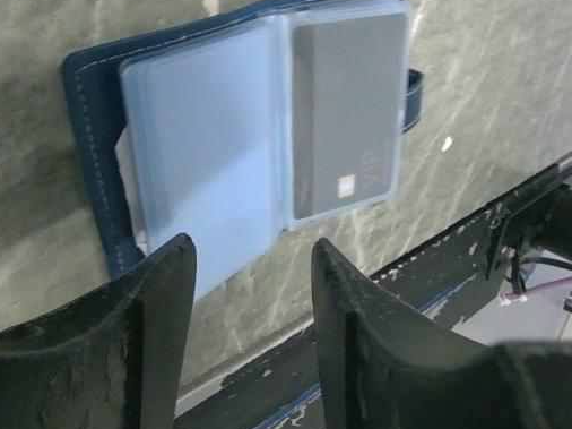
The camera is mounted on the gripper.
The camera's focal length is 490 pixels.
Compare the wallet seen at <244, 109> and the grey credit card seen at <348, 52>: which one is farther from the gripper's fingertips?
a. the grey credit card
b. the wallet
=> a. the grey credit card
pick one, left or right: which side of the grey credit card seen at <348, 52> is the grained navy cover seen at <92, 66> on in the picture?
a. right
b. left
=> b. left
